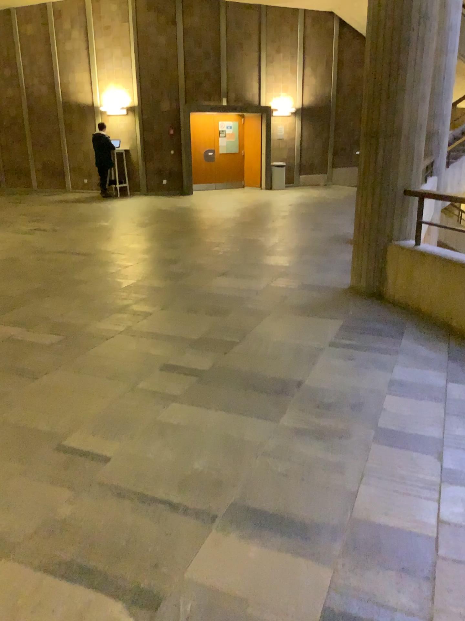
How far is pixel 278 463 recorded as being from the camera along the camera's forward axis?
2256 millimetres

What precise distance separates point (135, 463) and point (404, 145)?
3.33m

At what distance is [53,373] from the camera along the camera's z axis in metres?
3.15

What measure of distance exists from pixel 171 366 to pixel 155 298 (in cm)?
143

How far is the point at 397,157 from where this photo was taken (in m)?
4.22

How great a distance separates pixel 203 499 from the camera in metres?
2.02

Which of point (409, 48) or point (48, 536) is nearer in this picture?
point (48, 536)

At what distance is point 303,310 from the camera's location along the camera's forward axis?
425cm

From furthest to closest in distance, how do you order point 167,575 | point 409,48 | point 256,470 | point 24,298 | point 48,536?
1. point 24,298
2. point 409,48
3. point 256,470
4. point 48,536
5. point 167,575

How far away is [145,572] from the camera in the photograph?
5.51ft

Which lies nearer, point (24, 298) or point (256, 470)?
point (256, 470)

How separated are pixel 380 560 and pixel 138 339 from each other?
2.33 m

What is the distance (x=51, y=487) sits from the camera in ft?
6.91

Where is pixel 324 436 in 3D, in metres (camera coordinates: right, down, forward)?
(0.44, 0.63, 2.46)

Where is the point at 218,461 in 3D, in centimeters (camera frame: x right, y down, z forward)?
(-6, 69, 228)

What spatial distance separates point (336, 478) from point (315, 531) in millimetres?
344

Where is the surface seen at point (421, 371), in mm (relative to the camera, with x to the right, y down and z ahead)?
(1155, 410, 3135)

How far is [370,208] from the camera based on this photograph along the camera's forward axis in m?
4.61

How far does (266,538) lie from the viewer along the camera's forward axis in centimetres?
182

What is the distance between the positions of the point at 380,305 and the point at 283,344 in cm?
128

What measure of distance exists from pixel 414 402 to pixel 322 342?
946 millimetres

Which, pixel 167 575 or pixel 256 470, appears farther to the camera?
pixel 256 470

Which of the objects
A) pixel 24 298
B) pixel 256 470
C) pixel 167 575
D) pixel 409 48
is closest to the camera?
pixel 167 575
